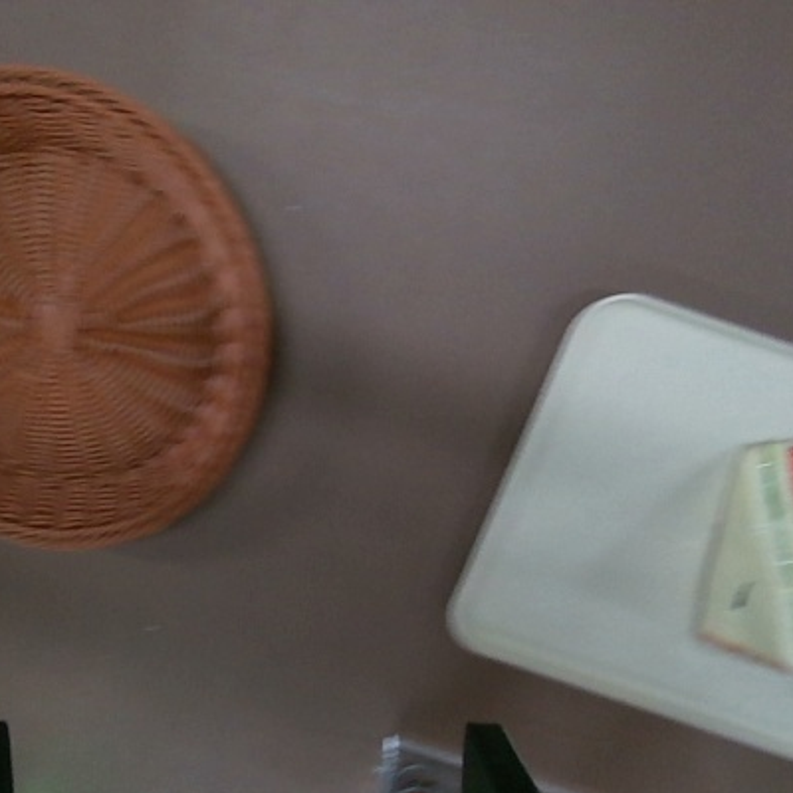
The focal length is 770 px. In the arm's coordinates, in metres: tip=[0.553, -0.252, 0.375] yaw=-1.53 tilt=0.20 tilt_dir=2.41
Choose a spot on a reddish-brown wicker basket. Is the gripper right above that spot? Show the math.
Reddish-brown wicker basket: pixel (46, 306)
Going straight down, the gripper lands at: (357, 394)
Offset right in the picture: about -0.207 m
Offset up in the picture: about 0.059 m
Picture right, in the arm's axes = (cos(yaw), sin(yaw)) = (cos(-1.53), sin(-1.53)) = (0.041, -0.999)
Picture up, in the arm's axes = (-sin(yaw), cos(yaw)) = (0.999, 0.041)
Move = offset right * picture right + offset up * picture up = -0.207 * (0.041, -0.999) + 0.059 * (0.999, 0.041) = (0.050, 0.209) m
Target = tip + move = (0.553, -0.252) + (0.050, 0.209) = (0.603, -0.043) m
Distance to move = sqrt(0.050^2 + 0.209^2) = 0.215 m
Lined up (within 0.02 m)? 0.215 >= 0.02, so no
